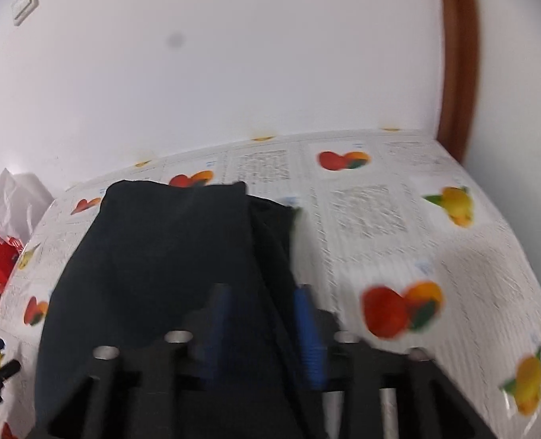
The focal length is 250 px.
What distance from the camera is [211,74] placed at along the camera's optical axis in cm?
36.5

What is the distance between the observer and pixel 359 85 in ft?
1.28

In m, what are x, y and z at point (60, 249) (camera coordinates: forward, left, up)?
(0.314, 0.364, -0.049)

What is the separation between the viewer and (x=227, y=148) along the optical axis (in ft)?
1.45

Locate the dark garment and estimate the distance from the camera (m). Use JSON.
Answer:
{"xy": [162, 268], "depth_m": 0.202}

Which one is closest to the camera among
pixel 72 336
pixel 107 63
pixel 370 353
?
pixel 370 353

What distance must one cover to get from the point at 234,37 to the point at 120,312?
416mm

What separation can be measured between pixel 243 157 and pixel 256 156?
0.02 metres

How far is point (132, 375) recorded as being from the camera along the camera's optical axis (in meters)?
0.06

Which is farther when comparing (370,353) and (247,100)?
(247,100)

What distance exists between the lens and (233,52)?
34.2 centimetres

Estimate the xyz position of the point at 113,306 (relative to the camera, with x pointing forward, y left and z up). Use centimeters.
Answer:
(17.7, 13.8, -7.6)

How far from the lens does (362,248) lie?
250 mm

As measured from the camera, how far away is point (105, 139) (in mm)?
409

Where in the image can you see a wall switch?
[24,3]

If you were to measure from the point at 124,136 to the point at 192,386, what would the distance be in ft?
1.61

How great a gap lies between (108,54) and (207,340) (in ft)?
1.60

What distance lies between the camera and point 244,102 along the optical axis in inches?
15.98

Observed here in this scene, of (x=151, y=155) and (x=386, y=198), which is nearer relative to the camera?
(x=386, y=198)
